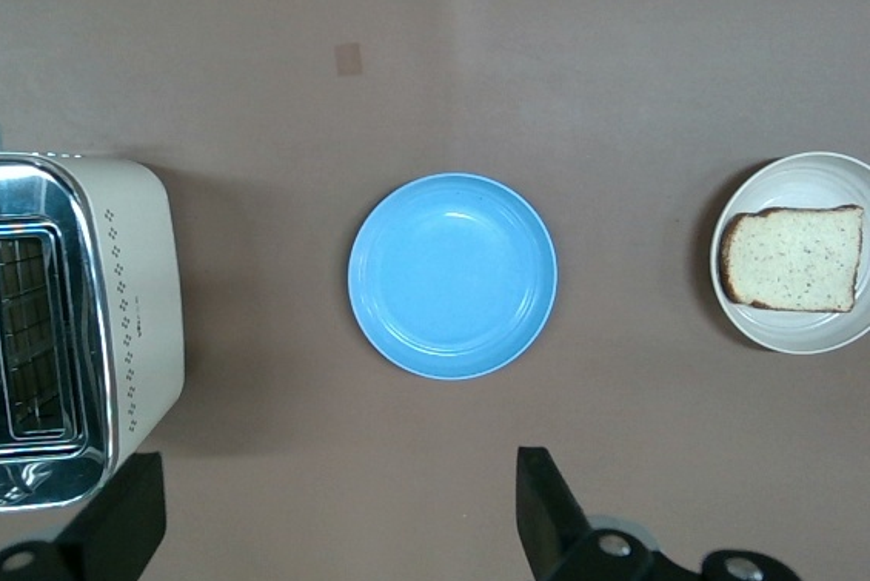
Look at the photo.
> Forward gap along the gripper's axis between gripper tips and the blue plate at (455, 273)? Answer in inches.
16.4in
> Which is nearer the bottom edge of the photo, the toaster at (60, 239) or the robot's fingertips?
the robot's fingertips
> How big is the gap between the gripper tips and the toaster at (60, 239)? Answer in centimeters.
31.3cm
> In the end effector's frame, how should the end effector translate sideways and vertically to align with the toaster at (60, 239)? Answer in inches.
left: 8.0in, up: 1.6in
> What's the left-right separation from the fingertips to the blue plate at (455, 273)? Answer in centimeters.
right: 8.0cm
